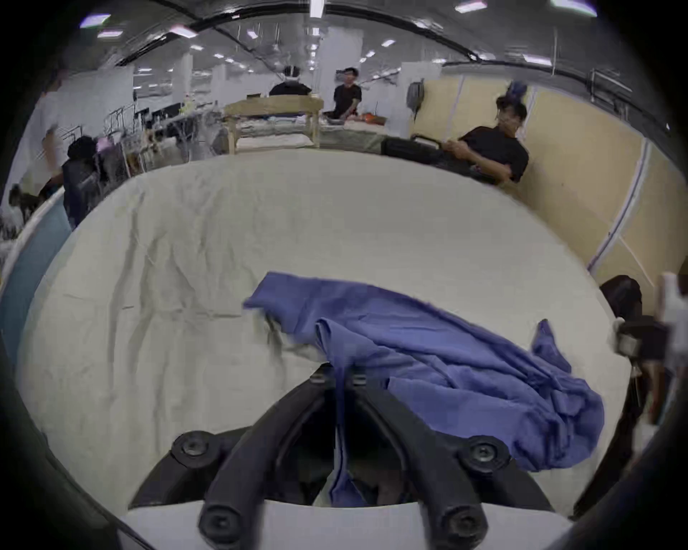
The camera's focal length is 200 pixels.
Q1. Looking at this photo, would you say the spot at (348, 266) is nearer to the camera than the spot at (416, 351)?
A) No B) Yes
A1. A

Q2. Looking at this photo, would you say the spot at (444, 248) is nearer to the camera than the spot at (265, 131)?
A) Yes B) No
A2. A

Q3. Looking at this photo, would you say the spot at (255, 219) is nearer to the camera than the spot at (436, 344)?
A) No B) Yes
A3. A

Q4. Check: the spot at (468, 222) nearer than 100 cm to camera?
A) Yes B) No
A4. A

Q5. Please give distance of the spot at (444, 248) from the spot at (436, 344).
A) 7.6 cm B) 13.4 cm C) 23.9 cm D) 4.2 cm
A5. C

